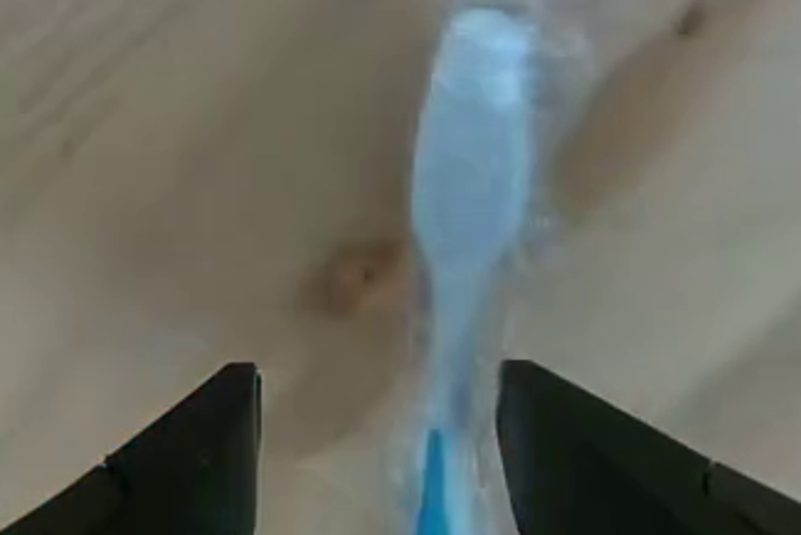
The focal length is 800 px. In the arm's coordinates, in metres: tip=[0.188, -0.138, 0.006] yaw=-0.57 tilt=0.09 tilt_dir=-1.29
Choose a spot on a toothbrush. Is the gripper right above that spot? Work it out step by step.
Toothbrush: pixel (476, 156)
Going straight down, the gripper lands at: (361, 342)
Gap right in the picture: about 0.016 m
Gap up in the picture: about 0.029 m
Picture right, in the arm's axes = (cos(yaw), sin(yaw)) = (cos(-0.57), sin(-0.57)) = (0.842, -0.540)
Picture up, in the arm's axes = (-sin(yaw), cos(yaw)) = (0.540, 0.842)
Move = gap right * picture right + gap up * picture up = 0.016 * (0.842, -0.540) + 0.029 * (0.540, 0.842) = (0.029, 0.016) m
Goal = tip + move = (0.188, -0.138) + (0.029, 0.016) = (0.217, -0.122) m
Distance to move = sqrt(0.029^2 + 0.016^2) = 0.033 m
Lined up (within 0.02 m)? 0.033 >= 0.02, so no
